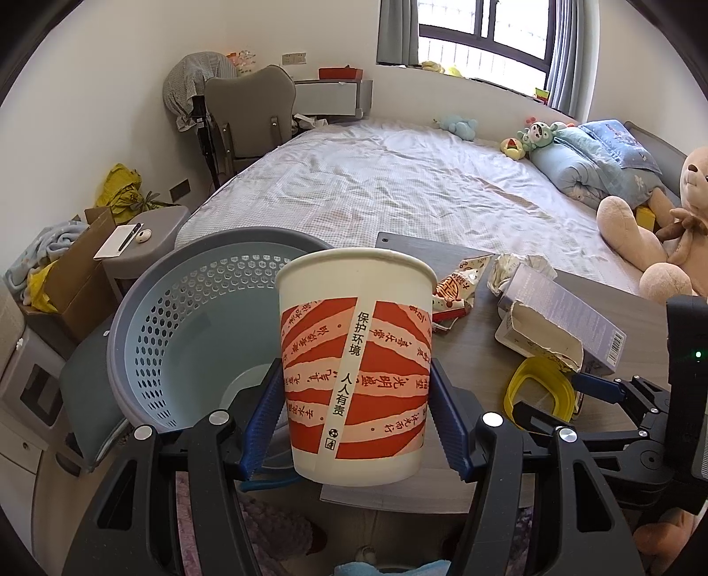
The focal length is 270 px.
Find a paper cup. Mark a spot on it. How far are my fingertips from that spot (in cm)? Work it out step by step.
Where the fingertips would meet: pixel (354, 373), depth ≈ 13.1 cm
Paper cup: pixel (355, 309), depth ≈ 8.7 cm
Forward = object depth - fingertip depth = 8.7 - 13.1 = -4.4 cm
Right of the fingertips ≈ 0.0 cm
Down from the fingertips ≈ -3.3 cm
Distance = √(forward² + right² + down²) = √((-4.4)² + 0.0² + (-3.3)²) = 5.5 cm
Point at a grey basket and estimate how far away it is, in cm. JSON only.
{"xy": [198, 322], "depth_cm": 33.2}
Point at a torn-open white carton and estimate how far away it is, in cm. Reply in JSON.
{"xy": [525, 331], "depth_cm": 20.4}
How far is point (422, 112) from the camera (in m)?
1.37
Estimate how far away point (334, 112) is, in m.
1.15
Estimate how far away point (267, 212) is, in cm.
57.0
